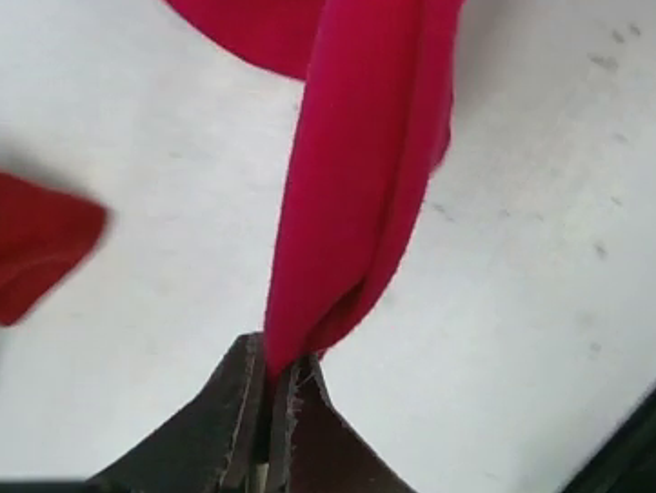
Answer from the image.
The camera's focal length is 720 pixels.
**The spot at pixel [311, 437] or the spot at pixel [569, 253], which one's closer?**
the spot at pixel [311, 437]

**The spot at pixel [235, 379] and the spot at pixel [246, 321]: which of them is farther from the lens?**
the spot at pixel [246, 321]

**the depth at the spot at pixel [509, 13]? Answer in millimeters.**
roughly 323mm

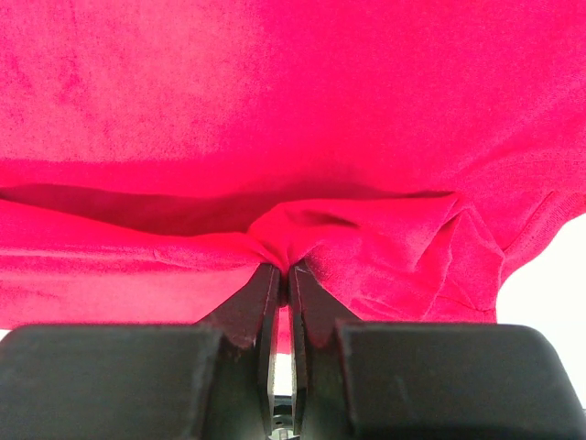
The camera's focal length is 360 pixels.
**The spot at pixel [390, 308] or the spot at pixel [141, 86], which one's closer?**
the spot at pixel [141, 86]

**The spot at pixel [143, 396] and the spot at pixel [196, 123]: which of them is farther from the lens?**
the spot at pixel [196, 123]

**the depth at the spot at pixel [412, 46]? Answer in millimeters.**
roughly 156mm

